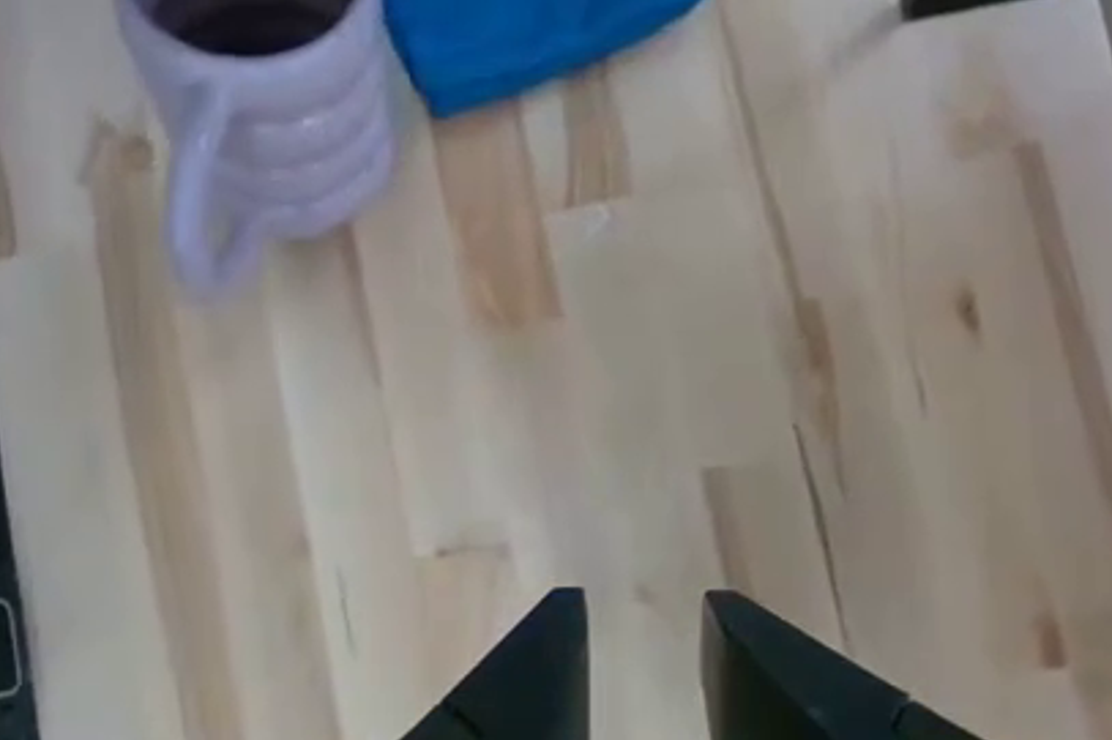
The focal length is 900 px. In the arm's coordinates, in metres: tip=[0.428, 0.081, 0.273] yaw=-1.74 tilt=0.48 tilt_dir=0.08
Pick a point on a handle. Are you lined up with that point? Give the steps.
Handle: at (198, 126)
Where the gripper would land: (689, 590)
Offset right in the picture: about -0.160 m
Offset up in the picture: about 0.154 m
Picture right, in the arm's axes = (cos(yaw), sin(yaw)) = (cos(-1.74), sin(-1.74)) = (-0.168, -0.986)
Picture up, in the arm's axes = (-sin(yaw), cos(yaw)) = (0.986, -0.168)
Move = offset right * picture right + offset up * picture up = -0.160 * (-0.168, -0.986) + 0.154 * (0.986, -0.168) = (0.179, 0.132) m
Target = tip + move = (0.428, 0.081) + (0.179, 0.132) = (0.607, 0.213) m
Distance to move = sqrt(0.179^2 + 0.132^2) = 0.222 m
Lined up (within 0.02 m)? 0.222 >= 0.02, so no
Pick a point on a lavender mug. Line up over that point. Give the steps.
Lavender mug: at (277, 99)
Where the gripper would land: (689, 590)
Offset right in the picture: about -0.136 m
Offset up in the picture: about 0.166 m
Picture right, in the arm's axes = (cos(yaw), sin(yaw)) = (cos(-1.74), sin(-1.74)) = (-0.168, -0.986)
Picture up, in the arm's axes = (-sin(yaw), cos(yaw)) = (0.986, -0.168)
Move = offset right * picture right + offset up * picture up = -0.136 * (-0.168, -0.986) + 0.166 * (0.986, -0.168) = (0.187, 0.106) m
Target = tip + move = (0.428, 0.081) + (0.187, 0.106) = (0.615, 0.187) m
Distance to move = sqrt(0.187^2 + 0.106^2) = 0.215 m
Lined up to begin with (within 0.02 m)? 0.215 >= 0.02, so no
